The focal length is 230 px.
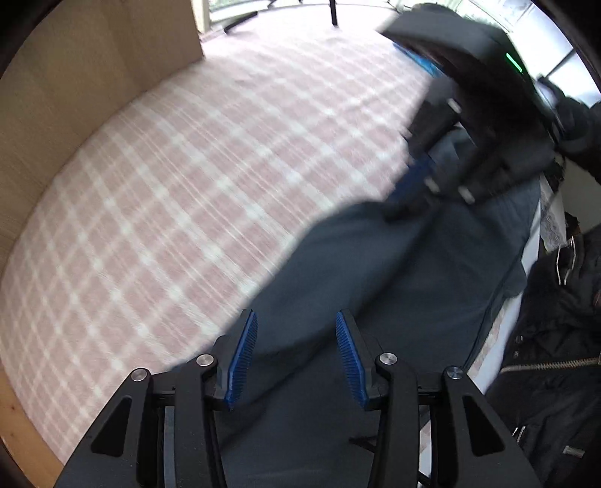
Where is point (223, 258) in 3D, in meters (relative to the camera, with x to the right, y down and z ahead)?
(-0.081, 0.005, 0.242)

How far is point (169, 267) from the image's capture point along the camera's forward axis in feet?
0.755

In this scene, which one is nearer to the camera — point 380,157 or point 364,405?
point 364,405

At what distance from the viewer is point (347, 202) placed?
27.7 cm

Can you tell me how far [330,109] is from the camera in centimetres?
30.7

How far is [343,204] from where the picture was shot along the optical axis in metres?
0.276

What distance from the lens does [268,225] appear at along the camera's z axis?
0.257 metres

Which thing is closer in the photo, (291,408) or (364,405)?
(364,405)

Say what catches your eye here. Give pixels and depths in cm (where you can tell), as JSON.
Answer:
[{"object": "black zipped jacket", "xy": [556, 356]}, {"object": "light wooden panel", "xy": [94, 74]}, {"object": "pink plaid cover", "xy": [187, 188], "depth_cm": 25.0}, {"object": "dark grey-blue garment", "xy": [395, 280], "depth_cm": 23.1}, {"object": "tripod leg", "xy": [333, 11]}]

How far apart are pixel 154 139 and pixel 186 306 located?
0.785 ft

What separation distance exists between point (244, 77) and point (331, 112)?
6.45 inches

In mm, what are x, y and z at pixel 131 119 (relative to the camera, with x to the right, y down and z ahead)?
(-271, -218, 254)

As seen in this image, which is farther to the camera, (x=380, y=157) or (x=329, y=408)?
(x=380, y=157)

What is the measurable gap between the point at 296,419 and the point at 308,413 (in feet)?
0.044

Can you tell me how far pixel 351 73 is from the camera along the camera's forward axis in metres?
0.342

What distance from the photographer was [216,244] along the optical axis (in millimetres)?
244

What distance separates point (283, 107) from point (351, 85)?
0.151m

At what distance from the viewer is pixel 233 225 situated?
0.251 meters
